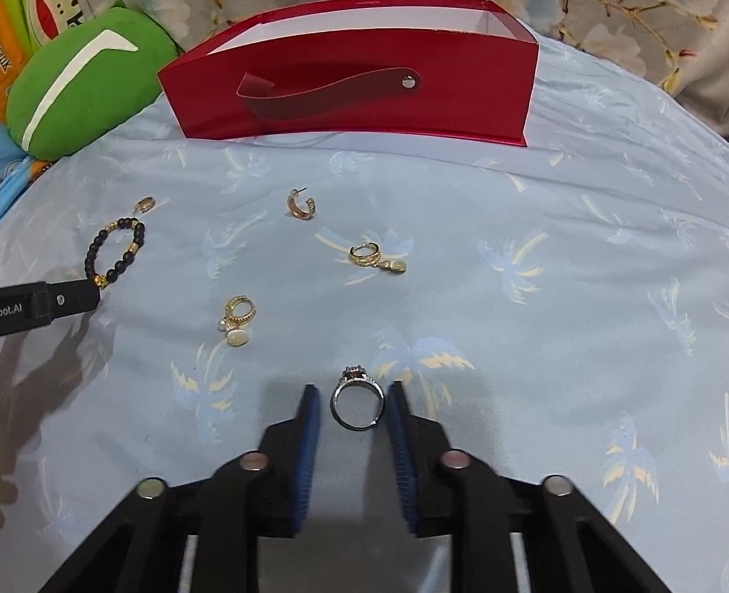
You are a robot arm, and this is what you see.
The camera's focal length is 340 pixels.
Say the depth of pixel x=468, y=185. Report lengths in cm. I'd say 20.3 centimeters.
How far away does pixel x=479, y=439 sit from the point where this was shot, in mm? Its depth is about 113 millimeters.
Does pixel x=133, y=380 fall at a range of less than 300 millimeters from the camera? Yes
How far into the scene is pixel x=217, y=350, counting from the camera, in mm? 144 millimeters or so.
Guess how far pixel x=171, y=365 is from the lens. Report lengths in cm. 14.0 centimeters or so.
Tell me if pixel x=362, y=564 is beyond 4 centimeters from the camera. Yes
